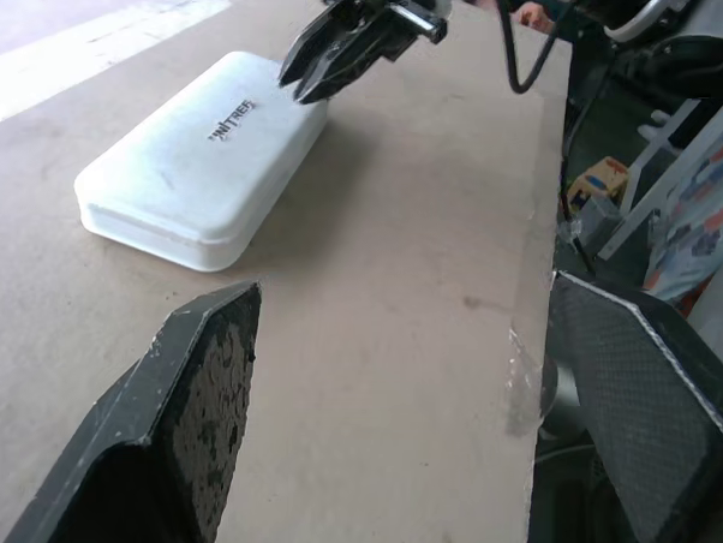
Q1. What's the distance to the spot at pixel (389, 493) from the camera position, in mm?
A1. 190 mm

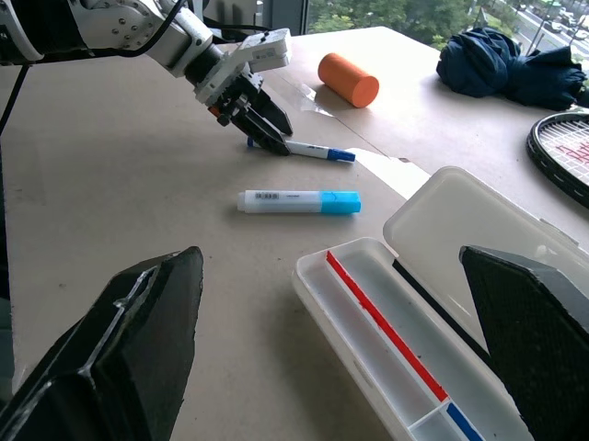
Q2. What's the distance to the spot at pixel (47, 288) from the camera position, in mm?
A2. 276 mm

